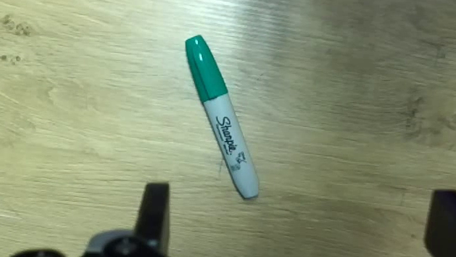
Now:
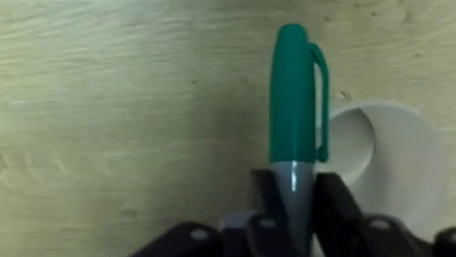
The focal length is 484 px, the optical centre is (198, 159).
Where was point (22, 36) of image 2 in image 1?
hidden
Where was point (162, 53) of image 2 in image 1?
[266, 231]
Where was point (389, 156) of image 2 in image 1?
out of view
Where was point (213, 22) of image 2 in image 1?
[314, 216]
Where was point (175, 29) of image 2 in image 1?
[282, 214]
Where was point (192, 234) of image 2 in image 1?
on the gripper
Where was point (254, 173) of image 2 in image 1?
moved
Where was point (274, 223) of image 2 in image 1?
on the gripper
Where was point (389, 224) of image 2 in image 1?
on the gripper
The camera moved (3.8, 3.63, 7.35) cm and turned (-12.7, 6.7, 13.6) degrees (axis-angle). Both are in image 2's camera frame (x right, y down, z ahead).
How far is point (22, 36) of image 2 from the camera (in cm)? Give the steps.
Same point in image 1: hidden, so can't triangulate
Depth by eye ≈ 33.9 cm
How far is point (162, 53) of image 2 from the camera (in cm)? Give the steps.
Same point in image 1: (266, 231)
Lens distortion: small
Corrected for the turn = (266, 231) rotated by (12.7, -6.7, -13.6) degrees = (211, 113)
Shift in y = 113 - 53 = 60 px
Pixels from centre = 113 - 159 = -46 px
Depth = (focal length * move down - pixels from centre * move ahead) / shift = (484 * 3.63 - (-46) * 7.35) / 60 = (1756.92 - (-338.1)) / 60 = 2095.02 / 60 = 34.9 cm
